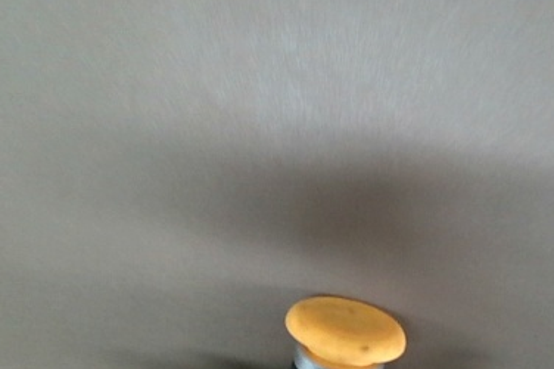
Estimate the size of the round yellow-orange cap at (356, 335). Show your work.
Real span ≈ 4.0 cm
Opposite edges: (286, 316), (404, 348)
Span in the image = √((404 − 286)² + (348 − 316)²) = 122 px
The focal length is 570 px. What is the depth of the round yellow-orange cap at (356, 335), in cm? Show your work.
Depth = focal length × real span ÷ span in the image = 570 × 4.0 ÷ 122 = 18.7 cm
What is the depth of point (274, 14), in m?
0.186
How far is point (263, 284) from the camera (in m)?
0.202
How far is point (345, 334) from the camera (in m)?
0.180
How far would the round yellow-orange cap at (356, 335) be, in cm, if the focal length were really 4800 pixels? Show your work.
Depth = focal length × real span ÷ span in the image = 4800 × 4.0 ÷ 122 = 157.4 cm
